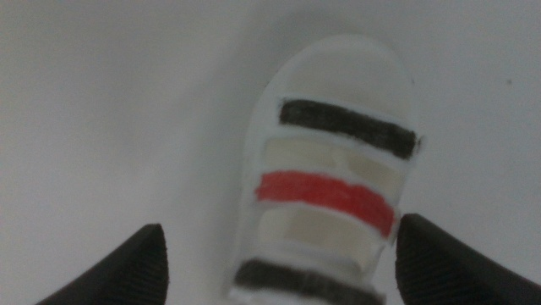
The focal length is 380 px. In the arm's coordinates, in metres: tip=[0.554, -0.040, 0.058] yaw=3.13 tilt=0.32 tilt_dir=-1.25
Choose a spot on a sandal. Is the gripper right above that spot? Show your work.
Sandal: pixel (334, 179)
Going straight down, the gripper lands at: (286, 246)
Offset right in the picture ≈ 0.014 m
Offset up in the picture ≈ 0.023 m
Picture right, in the arm's axes = (cos(yaw), sin(yaw)) = (cos(3.13), sin(3.13)) = (-1.000, 0.012)
Picture up, in the arm's axes = (-sin(yaw), cos(yaw)) = (-0.012, -1.000)
Move = offset right × picture right + offset up × picture up = 0.014 × (-1.000, 0.012) + 0.023 × (-0.012, -1.000) = (-0.014, -0.023) m
New position = tip + move = (0.554, -0.040) + (-0.014, -0.023) = (0.540, -0.063) m
Distance to move = √((-0.014)² + (-0.023)²) = 0.027 m
Lined up (within 0.02 m)? 0.027 ≥ 0.02, so no
